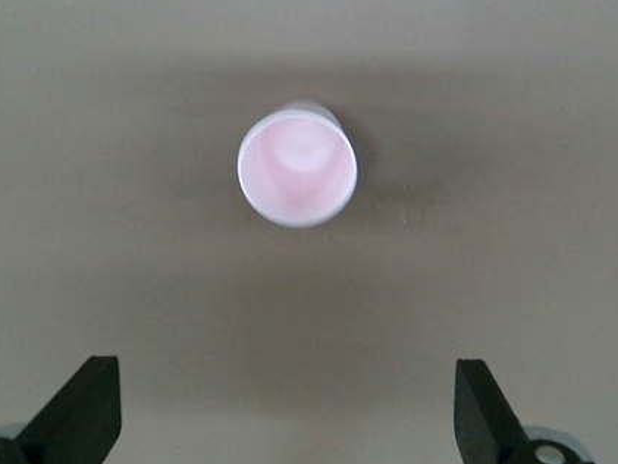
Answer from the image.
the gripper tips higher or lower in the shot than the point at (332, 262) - lower
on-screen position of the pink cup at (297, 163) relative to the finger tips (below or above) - above
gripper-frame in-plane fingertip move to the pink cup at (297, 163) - 1.2 cm to the left, then 3.3 cm up
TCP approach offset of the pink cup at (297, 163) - 27.3 cm
